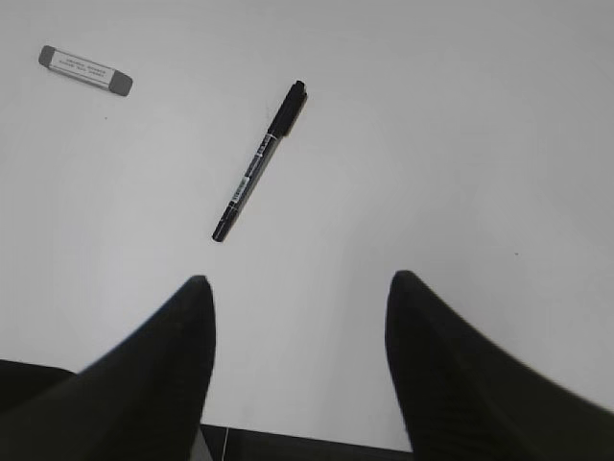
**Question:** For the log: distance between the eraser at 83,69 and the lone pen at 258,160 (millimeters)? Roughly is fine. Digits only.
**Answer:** 144

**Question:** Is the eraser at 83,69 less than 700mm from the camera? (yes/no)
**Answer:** yes

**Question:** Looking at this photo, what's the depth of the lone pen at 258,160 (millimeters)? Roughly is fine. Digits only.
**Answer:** 357

